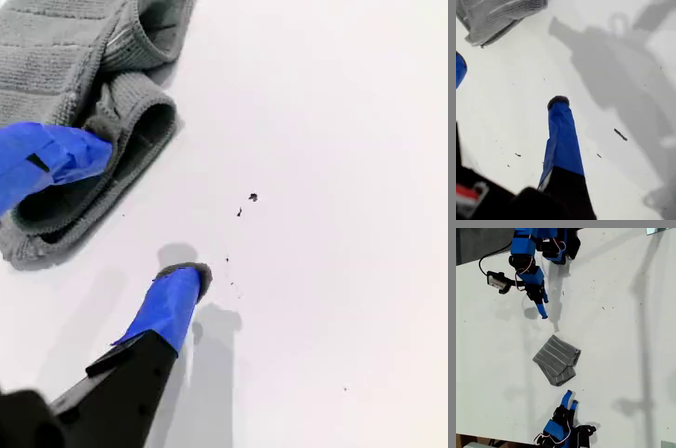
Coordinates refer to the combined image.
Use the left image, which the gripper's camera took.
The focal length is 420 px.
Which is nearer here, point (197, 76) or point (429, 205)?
point (429, 205)

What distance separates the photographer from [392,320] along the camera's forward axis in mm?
125

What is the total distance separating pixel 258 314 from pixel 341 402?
3.6cm

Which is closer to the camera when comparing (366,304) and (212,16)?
(366,304)

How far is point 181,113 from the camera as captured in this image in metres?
0.187

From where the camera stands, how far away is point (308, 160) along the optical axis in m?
0.155

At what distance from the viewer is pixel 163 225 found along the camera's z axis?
171 millimetres

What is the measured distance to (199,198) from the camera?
0.169m

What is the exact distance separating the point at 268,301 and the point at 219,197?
0.046 meters

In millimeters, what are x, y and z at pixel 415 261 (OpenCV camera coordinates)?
(58, 11, 127)

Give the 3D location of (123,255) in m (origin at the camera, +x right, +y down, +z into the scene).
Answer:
(-0.041, 0.013, 0.174)

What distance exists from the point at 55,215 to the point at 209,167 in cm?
6.8

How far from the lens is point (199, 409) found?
13.9 cm

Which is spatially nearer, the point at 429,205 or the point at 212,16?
the point at 429,205

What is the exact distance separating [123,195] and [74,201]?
20 millimetres

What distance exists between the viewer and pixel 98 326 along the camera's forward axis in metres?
0.166

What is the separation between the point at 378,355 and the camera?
123mm
